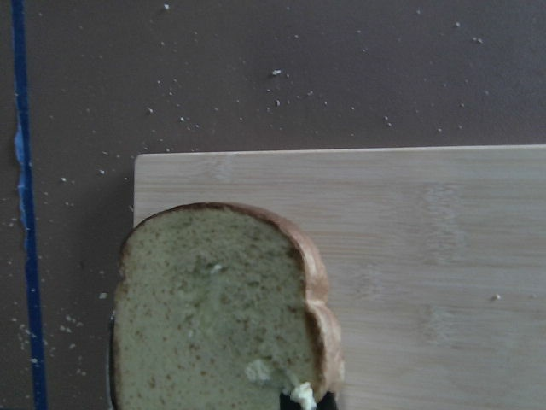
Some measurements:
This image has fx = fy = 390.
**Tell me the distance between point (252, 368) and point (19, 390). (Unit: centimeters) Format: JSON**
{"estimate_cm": 20.0}

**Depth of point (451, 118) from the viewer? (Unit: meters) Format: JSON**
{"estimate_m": 0.203}

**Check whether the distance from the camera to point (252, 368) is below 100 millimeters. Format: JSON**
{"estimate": false}

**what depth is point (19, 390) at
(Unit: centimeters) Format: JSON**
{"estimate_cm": 25.6}

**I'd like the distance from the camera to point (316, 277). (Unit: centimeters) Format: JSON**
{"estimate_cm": 15.0}

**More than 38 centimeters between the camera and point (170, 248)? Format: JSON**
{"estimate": false}

